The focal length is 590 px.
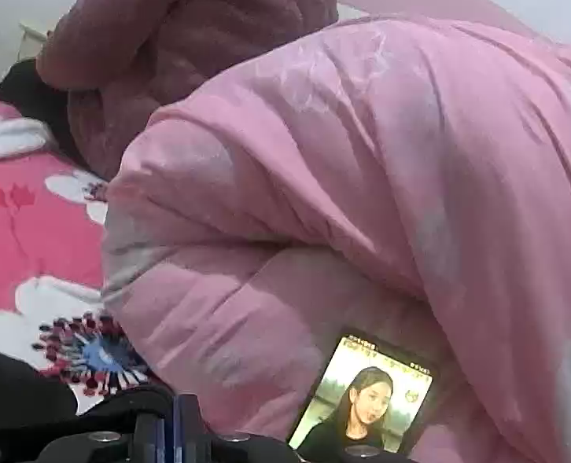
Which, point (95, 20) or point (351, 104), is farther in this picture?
point (95, 20)

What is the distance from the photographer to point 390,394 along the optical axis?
352 millimetres

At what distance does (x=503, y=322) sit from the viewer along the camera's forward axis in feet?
1.001

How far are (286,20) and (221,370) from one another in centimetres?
57.8

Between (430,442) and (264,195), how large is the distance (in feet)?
0.631

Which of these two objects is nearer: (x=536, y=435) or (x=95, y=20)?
(x=536, y=435)

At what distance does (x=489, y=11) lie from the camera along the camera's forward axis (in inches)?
48.19

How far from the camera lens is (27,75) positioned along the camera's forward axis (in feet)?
3.217

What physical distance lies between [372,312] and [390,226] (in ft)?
0.212

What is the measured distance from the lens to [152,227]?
43.1 cm

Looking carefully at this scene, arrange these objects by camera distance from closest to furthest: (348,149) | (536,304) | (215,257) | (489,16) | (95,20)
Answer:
(536,304)
(348,149)
(215,257)
(95,20)
(489,16)

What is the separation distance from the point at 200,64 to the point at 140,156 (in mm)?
403

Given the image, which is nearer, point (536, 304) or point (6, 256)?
point (536, 304)

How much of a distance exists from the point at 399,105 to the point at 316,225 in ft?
0.313

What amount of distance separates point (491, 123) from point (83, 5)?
0.655 m

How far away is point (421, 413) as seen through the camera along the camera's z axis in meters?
0.346

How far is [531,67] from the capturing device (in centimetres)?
34.6

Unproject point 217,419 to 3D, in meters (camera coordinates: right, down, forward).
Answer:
(-0.046, 0.132, 0.397)

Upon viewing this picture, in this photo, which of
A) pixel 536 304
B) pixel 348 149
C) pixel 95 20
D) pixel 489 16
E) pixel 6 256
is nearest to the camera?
pixel 536 304

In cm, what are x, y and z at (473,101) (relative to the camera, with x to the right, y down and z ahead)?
(11.2, -7.6, 32.7)

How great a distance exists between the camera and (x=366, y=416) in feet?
1.156

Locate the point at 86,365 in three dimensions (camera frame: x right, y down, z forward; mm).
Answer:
(-154, 105, 431)

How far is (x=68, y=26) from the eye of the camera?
783mm
